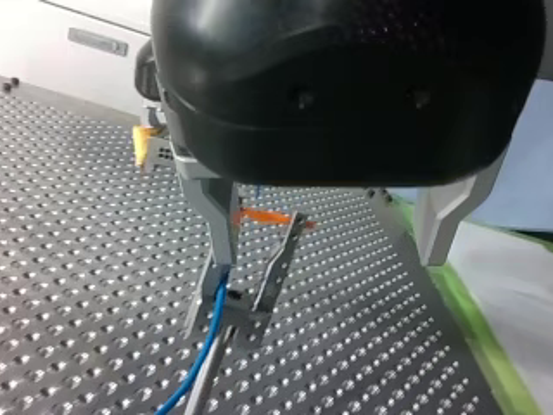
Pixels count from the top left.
Query: Can you see whether the spot at pixel x=545, y=287 or the clip at x=242, y=303 is farther from the camera? Answer in a sentence.
Result: Comparing the clip at x=242, y=303 and the spot at pixel x=545, y=287, the more distant object is the spot at pixel x=545, y=287.
Query: Tell me the distance from the camera to the spot at pixel x=63, y=168. Answer in a sentence.
Result: From the viewpoint of this photo, the spot at pixel x=63, y=168 is 0.527 m away.
Query: From the camera, how far is the spot at pixel x=469, y=301? Answer in a sentence.
Result: Relative to the camera, the spot at pixel x=469, y=301 sits at a depth of 0.557 m.
Query: Camera-to-spot at pixel x=111, y=196 range? Answer in a sentence.
Result: From where the picture was taken, the spot at pixel x=111, y=196 is about 0.508 m away.
Query: Which object, the spot at pixel x=139, y=223 or the spot at pixel x=63, y=303, has more distance to the camera? Answer in a sentence.
Result: From the camera's viewpoint, the farther of the spot at pixel x=139, y=223 and the spot at pixel x=63, y=303 is the spot at pixel x=139, y=223.
Query: i need the depth for the spot at pixel x=273, y=343
Answer in a sentence.
Result: Along the camera's viewing axis, the spot at pixel x=273, y=343 is 0.389 m out.
Query: What's the as-the-crow-flies distance from the spot at pixel x=111, y=196 to the clip at x=242, y=303? Answer in a sentence.
Result: Between the spot at pixel x=111, y=196 and the clip at x=242, y=303, the distance is 0.340 m.
